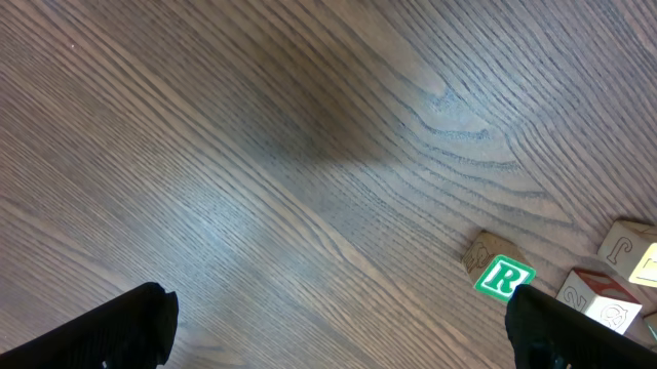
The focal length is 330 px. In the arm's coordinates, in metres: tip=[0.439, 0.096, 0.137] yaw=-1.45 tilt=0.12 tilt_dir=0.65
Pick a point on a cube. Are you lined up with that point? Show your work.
Cube: pixel (591, 292)
Going straight down, the gripper lands at: (342, 162)
Error right in the image ≈ 0.171 m
Error up in the image ≈ -0.079 m
Image right, in the arm's axes = (cos(yaw), sin(yaw)) = (cos(-1.45), sin(-1.45)) = (0.121, -0.993)
Image up, in the arm's axes = (-sin(yaw), cos(yaw)) = (0.993, 0.121)
Move = error right × image right + error up × image up = 0.171 × (0.121, -0.993) + (-0.079) × (0.993, 0.121) = (-0.058, -0.179) m
Target = tip + move = (0.439, 0.096) + (-0.058, -0.179) = (0.381, -0.083) m
Distance to move = √((-0.058)² + (-0.179)²) = 0.188 m
Lined up (within 0.02 m)? 0.188 ≥ 0.02, so no
